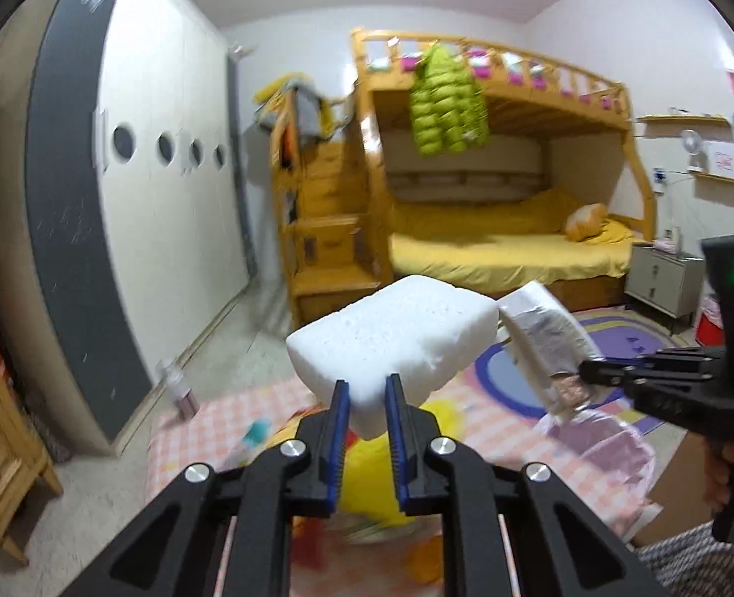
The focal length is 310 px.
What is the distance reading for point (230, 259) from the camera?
83.03 inches

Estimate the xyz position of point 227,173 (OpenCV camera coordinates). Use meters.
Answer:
(-1.067, -0.974, 2.080)

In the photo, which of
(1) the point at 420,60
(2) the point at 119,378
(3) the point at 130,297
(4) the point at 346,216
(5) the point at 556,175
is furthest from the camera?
(5) the point at 556,175

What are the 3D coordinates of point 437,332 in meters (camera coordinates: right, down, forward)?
(0.032, 0.016, 0.138)

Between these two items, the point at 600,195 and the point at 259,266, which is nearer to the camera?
the point at 600,195

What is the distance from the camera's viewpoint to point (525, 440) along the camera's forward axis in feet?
0.959

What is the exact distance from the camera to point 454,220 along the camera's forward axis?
7.475 feet

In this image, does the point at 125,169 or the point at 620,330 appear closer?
the point at 125,169

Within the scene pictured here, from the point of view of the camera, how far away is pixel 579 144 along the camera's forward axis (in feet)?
6.621

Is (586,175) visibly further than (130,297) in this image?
Yes

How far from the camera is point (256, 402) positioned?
414 mm

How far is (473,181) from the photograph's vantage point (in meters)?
2.600

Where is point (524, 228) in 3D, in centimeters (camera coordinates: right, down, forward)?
(126.4, -57.6, 221.5)

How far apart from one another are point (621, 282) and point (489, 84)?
1.398 metres

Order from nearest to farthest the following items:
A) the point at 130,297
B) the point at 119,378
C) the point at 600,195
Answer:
the point at 119,378, the point at 130,297, the point at 600,195

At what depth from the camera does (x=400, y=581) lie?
164 mm

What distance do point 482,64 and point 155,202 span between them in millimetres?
1815

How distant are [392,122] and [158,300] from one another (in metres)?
2.056

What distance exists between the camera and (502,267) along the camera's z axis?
53.44 inches

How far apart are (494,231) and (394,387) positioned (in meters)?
2.365

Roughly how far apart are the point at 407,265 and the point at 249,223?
1827 millimetres

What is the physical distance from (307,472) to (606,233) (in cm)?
237.9

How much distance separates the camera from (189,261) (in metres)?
1.510
